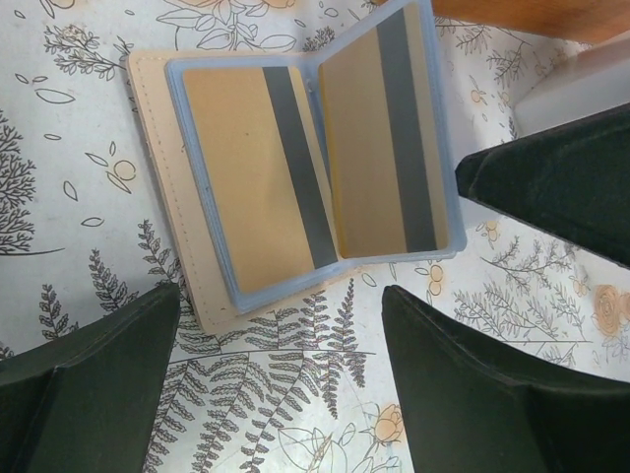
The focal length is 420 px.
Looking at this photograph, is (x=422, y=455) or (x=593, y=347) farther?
(x=593, y=347)

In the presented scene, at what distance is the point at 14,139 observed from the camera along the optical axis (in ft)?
0.415

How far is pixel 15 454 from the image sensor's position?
57 mm

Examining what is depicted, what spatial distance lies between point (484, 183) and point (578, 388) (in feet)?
0.173

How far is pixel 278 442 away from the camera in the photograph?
6.54 inches

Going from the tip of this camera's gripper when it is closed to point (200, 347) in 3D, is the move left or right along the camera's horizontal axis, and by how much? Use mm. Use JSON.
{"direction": "left", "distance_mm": 30}

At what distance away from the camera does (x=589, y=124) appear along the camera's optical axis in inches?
3.82

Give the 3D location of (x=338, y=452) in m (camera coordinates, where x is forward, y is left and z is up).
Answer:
(0.182, -0.010, -0.093)

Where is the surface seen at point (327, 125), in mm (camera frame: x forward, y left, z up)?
(180, -5, 47)

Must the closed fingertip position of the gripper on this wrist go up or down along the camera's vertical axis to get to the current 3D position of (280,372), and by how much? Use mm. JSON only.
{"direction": "down", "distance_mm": 35}

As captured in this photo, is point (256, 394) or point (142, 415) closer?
point (142, 415)

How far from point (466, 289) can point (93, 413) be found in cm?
20.8

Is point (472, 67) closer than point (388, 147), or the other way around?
point (388, 147)

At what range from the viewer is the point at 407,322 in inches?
4.81

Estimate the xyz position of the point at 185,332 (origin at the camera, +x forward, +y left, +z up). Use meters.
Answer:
(0.150, 0.047, -0.035)

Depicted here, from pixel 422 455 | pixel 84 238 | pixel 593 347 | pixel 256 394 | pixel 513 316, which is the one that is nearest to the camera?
pixel 422 455

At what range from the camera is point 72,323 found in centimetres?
13.0

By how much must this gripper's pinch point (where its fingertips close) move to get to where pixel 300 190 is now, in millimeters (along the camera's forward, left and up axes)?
(26, -6, 39)

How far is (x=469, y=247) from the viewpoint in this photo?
0.250 m

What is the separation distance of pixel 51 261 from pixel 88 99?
5.7 cm

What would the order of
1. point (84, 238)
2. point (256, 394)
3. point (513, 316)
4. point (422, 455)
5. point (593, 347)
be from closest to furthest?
point (422, 455) → point (84, 238) → point (256, 394) → point (513, 316) → point (593, 347)

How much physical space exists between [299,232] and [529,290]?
0.183m

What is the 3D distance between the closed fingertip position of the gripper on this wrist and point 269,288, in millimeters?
14

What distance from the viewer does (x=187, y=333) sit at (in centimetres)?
15.0

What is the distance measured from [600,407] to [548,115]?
0.274 m

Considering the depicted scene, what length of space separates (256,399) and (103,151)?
0.108m

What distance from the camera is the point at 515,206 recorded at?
0.102 metres
